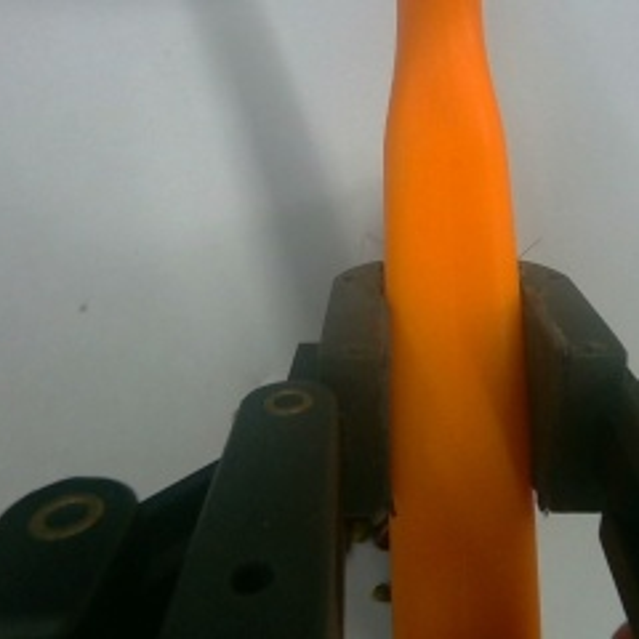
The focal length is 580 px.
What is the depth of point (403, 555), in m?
0.09
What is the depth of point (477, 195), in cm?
8.9
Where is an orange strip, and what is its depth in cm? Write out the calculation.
Pixel: (464, 563)
Edges: (392, 322), (517, 317)
Span in the image = √((517 − 392)² + (322 − 317)²) = 125 px
Actual span ≈ 2.0 cm
Depth = focal length × actual span / span in the image = 580 × 2.0 / 125 = 9.3 cm
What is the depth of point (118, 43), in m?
0.16
